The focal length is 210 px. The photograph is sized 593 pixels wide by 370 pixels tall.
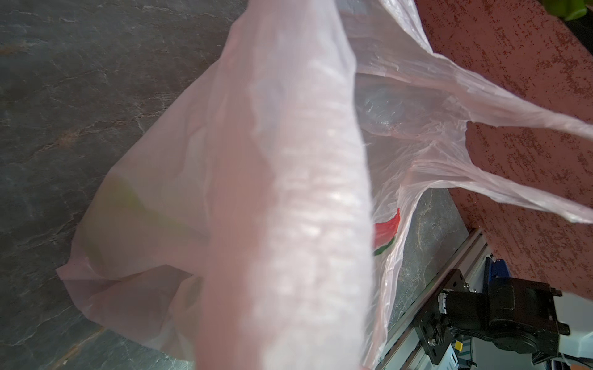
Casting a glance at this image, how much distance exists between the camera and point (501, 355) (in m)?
0.456

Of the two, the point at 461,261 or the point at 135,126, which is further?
the point at 461,261

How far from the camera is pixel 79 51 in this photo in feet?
0.774

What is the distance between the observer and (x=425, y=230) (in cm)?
46.5

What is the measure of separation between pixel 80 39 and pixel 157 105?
102 millimetres

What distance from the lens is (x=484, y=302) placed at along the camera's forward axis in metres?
0.330

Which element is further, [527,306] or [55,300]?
[527,306]

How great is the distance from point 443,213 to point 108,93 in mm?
678

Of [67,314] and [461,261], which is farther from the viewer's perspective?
[461,261]

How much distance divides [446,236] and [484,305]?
194mm

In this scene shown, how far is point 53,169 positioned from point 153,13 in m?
0.239

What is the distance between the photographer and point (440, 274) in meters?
0.444

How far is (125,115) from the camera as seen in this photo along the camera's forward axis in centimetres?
23.9

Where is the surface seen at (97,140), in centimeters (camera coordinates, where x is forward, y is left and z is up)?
(21.9, 20.7, 4.2)

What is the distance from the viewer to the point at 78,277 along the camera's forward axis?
0.588 ft

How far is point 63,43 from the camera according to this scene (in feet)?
0.756

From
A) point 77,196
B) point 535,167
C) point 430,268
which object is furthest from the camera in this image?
point 535,167

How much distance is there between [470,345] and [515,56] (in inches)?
23.54

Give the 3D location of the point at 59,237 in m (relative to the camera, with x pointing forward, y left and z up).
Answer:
(0.183, 0.208, -0.044)

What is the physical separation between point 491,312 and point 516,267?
38.8 cm

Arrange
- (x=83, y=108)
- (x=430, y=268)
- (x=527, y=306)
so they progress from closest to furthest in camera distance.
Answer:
(x=83, y=108) → (x=527, y=306) → (x=430, y=268)

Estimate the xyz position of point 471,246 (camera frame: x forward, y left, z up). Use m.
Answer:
(0.543, -0.464, -0.154)

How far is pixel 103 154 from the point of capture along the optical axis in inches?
8.55
